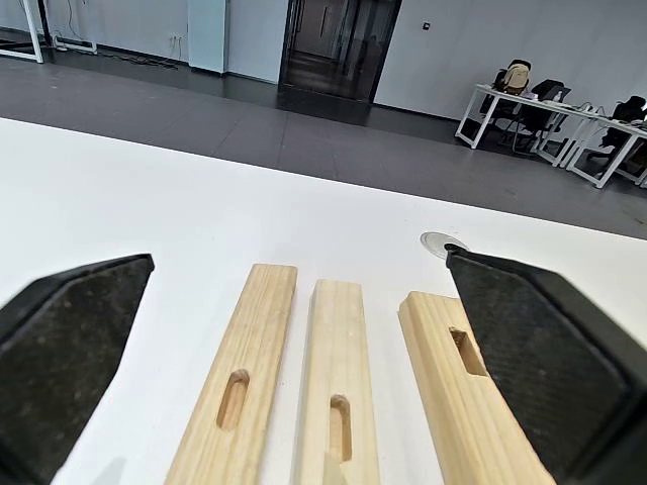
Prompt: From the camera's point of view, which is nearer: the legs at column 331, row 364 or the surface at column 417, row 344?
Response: The legs at column 331, row 364 is in front.

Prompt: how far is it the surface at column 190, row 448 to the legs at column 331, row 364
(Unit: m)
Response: Best guess: 0.084 metres.

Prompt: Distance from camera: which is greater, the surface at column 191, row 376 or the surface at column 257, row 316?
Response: the surface at column 257, row 316

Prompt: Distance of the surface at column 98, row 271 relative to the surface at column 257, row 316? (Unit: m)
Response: My estimate is 0.145 metres.

